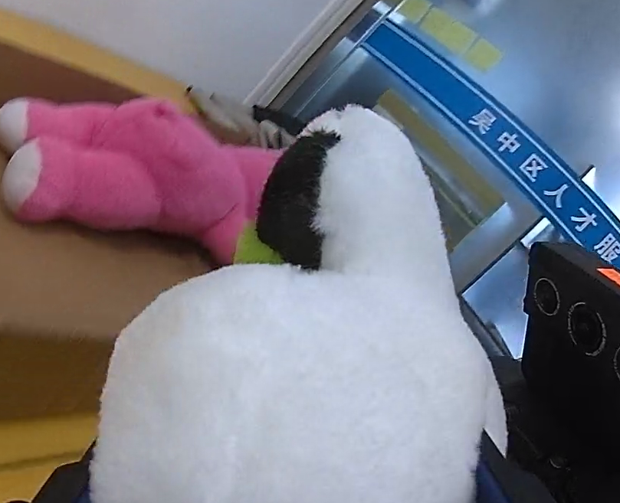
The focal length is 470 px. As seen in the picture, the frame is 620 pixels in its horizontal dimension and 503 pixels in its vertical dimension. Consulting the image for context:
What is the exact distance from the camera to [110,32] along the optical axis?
751 mm

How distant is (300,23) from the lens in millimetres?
992

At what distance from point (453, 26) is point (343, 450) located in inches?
42.72

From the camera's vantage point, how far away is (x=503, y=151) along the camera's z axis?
2.946ft

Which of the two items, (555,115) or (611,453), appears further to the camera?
(555,115)

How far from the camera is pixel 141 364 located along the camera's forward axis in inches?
3.64

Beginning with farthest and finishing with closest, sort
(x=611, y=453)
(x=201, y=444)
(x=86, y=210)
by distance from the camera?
1. (x=86, y=210)
2. (x=611, y=453)
3. (x=201, y=444)

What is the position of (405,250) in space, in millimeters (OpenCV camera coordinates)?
(23, 0, 112)

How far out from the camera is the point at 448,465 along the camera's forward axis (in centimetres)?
8.8

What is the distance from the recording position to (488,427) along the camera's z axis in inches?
4.00

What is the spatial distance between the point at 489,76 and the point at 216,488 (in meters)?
1.024

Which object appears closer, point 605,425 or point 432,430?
point 432,430

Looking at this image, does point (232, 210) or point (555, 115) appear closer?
point (232, 210)

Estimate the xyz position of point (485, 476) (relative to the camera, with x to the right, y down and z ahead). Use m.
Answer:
(0.038, 0.047, 0.087)

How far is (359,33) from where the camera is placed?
106.0cm

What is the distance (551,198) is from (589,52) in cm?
33.6

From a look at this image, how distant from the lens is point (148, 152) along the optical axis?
372mm

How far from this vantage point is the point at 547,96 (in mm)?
852

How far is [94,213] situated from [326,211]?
29.0 cm

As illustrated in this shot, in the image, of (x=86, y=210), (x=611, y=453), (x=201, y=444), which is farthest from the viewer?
(x=86, y=210)

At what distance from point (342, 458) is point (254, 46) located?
103.0 centimetres

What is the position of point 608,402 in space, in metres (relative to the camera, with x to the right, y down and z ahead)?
(0.115, 0.055, 0.148)
